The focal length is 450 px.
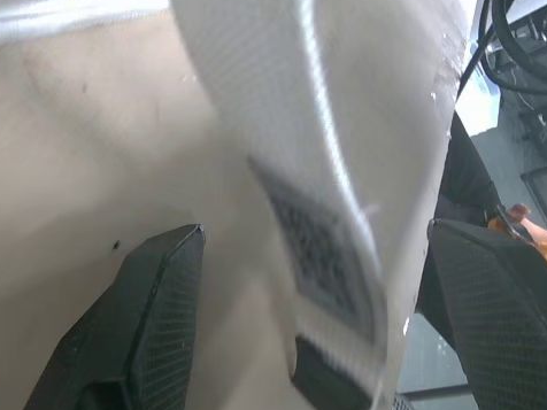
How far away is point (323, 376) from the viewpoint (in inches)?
4.04

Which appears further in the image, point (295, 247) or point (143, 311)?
point (295, 247)

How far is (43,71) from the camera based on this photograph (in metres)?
0.090

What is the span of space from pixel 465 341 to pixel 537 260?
2.1 centimetres

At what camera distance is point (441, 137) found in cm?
25.4

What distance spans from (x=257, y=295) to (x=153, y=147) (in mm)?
42

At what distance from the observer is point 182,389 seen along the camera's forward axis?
0.258 ft

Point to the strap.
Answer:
[310,175]

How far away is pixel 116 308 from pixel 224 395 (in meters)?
0.038

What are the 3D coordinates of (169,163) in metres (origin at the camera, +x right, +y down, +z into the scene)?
(-0.024, -0.010, 0.106)

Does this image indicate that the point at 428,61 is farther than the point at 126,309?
Yes

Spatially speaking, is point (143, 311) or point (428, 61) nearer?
point (143, 311)

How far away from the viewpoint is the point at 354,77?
20.0 centimetres

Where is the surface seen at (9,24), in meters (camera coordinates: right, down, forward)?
(-0.051, -0.035, 0.088)

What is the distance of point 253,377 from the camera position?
0.331 feet

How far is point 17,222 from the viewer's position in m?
0.080

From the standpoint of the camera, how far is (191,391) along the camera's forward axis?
0.302 ft

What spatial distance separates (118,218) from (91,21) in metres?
0.046
